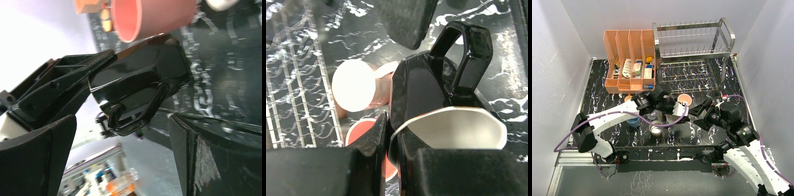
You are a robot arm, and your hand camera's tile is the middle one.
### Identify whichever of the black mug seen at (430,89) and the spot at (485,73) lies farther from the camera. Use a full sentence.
Comparing the spot at (485,73) and the black mug seen at (430,89), the more distant object is the spot at (485,73).

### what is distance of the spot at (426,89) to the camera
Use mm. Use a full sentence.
The spot at (426,89) has a depth from the camera of 115 mm.

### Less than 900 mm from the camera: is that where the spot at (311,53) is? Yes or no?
yes

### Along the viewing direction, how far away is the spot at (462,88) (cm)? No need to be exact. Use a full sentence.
The camera is separated from the spot at (462,88) by 10 cm.

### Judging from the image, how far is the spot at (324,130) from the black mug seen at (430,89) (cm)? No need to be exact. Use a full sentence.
The spot at (324,130) and the black mug seen at (430,89) are 39 cm apart.

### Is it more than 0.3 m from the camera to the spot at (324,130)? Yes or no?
yes

